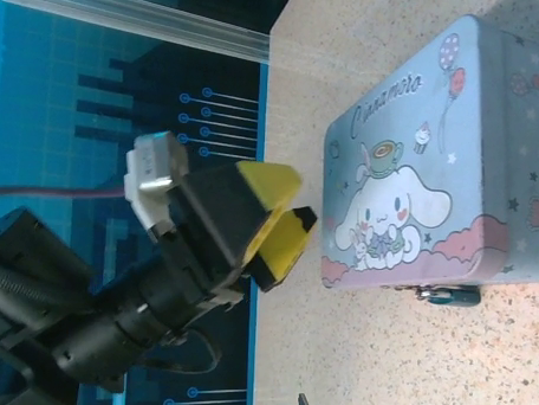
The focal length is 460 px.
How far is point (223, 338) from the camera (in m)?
0.837
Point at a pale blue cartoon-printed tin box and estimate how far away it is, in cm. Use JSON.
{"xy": [454, 165], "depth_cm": 22.4}
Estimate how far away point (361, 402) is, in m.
0.442
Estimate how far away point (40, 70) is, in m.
0.732
